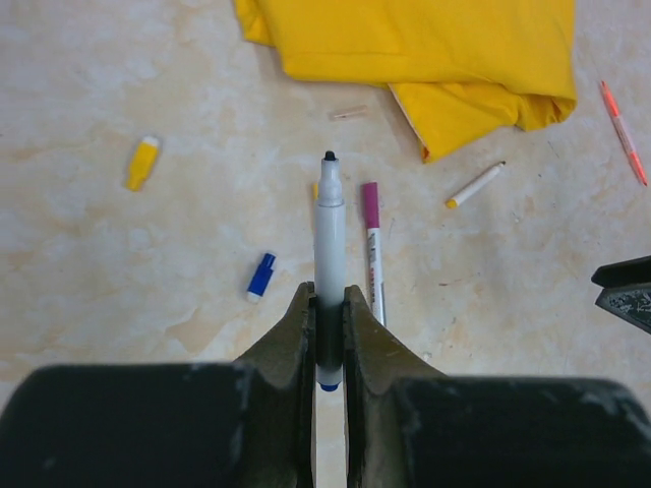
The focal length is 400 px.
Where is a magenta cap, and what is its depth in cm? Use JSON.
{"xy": [369, 190], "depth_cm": 34.4}
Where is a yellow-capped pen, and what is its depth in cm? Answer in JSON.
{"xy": [143, 160], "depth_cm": 28.3}
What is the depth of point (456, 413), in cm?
3.2
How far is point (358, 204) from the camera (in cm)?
35.0
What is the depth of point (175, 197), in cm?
29.8
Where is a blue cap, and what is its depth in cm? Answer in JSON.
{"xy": [258, 284], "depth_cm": 30.1}
